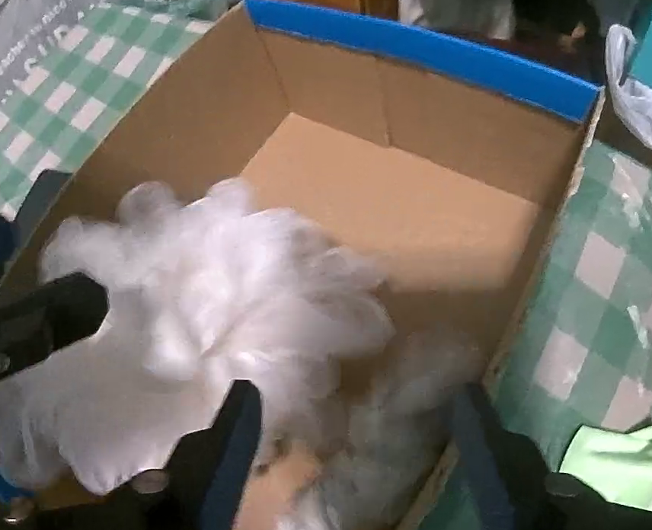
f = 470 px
**depth of the spot at [231, 444]
Use cm. Leave out the unit.**
9.2

**Compare the depth of the spot at [314, 42] and the green cloth at [627, 455]. Which is farther?**
spot at [314, 42]

**How far away from the viewer does the spot at [608, 161] sit (cm)? Leave out the unit.**
27.1

**Give me the range from the camera to the spot at [94, 397]. Use cm. Leave out the unit.**
17.7

**Distance of the spot at [225, 330] from camera < 10 cm? Yes or no?**
no

**How far does the spot at [398, 322] lie from the point of view of this shot (cm)? Leave out the unit.**
27.2

